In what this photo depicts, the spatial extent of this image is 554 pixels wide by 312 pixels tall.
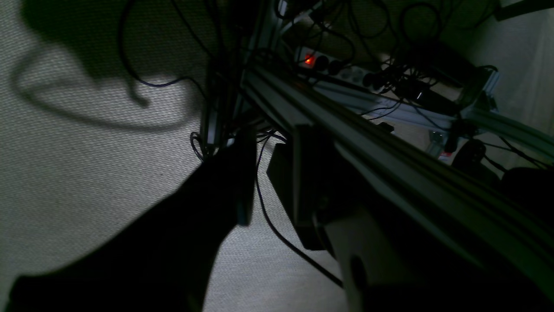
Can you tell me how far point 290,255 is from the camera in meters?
0.98

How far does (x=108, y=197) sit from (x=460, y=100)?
1047 millimetres

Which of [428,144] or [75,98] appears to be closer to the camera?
[75,98]

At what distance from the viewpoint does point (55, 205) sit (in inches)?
24.20

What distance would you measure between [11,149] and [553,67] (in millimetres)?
1723

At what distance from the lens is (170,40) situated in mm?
516

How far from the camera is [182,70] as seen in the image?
549 millimetres

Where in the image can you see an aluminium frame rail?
(389, 142)

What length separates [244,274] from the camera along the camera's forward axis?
3.141 feet

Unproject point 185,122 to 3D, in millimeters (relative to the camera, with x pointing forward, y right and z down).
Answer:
(607, -233, -85)

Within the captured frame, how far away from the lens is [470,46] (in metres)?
0.71

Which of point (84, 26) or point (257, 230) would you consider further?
point (257, 230)

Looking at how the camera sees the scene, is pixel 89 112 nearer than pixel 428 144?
Yes

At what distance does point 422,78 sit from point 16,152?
3.486 feet

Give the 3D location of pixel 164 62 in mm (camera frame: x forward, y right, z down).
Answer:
(533, -251, -210)

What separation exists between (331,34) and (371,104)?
211 mm

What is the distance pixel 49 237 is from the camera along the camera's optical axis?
65.0cm

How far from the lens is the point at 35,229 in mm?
629
